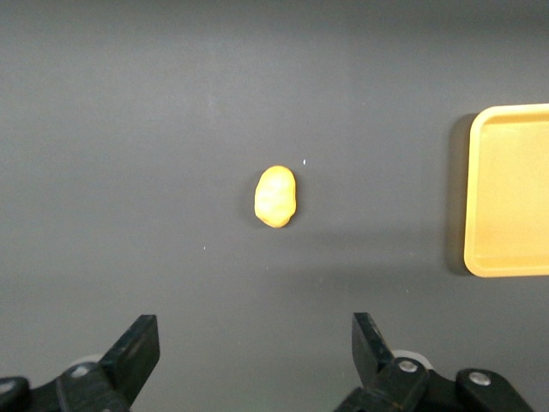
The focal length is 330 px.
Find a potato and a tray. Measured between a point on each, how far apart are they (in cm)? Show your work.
Potato: pixel (276, 196), depth ≈ 49.0 cm
Tray: pixel (510, 191), depth ≈ 52.6 cm
Offset in the image plane ≈ 37.4 cm
Depth offset = 52.6 - 49.0 = 3.6 cm
Total distance = √(offset in the image plane² + depth offset²) = √(37.4² + 3.6²) = 37.6 cm
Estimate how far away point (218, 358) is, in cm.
59.4
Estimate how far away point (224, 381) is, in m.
0.602
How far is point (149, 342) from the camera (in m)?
0.142
